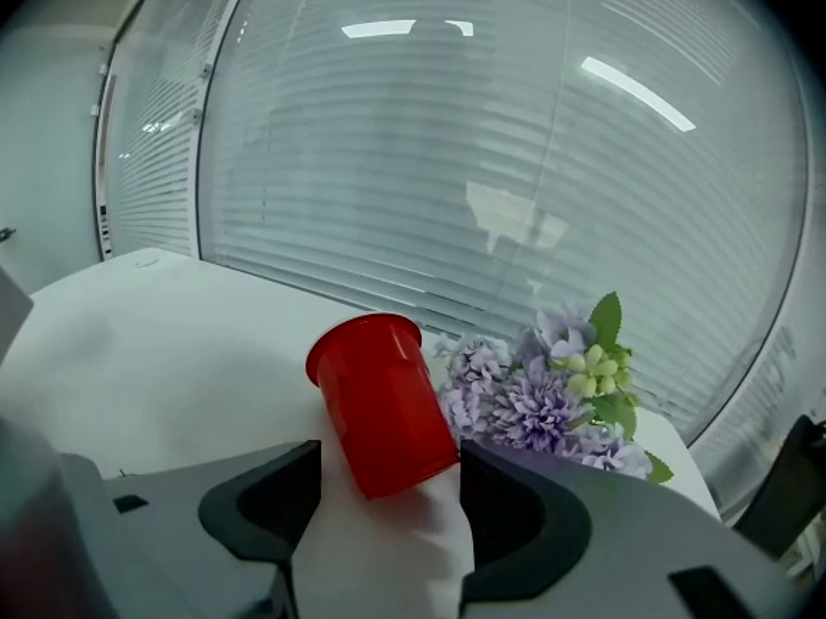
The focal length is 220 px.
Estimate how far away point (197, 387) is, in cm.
12.7
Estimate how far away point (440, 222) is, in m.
0.22
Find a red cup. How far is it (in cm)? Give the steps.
Location: (380, 396)
Opposite edges: (332, 425), (430, 381)
Apparent size = √((430 - 332)² + (425 - 381)²) = 107 px
Physical size ≈ 5.1 cm
Distance = focal length × physical size / apparent size = 220 × 5.1 / 107 = 10.5 cm
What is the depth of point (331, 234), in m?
0.26
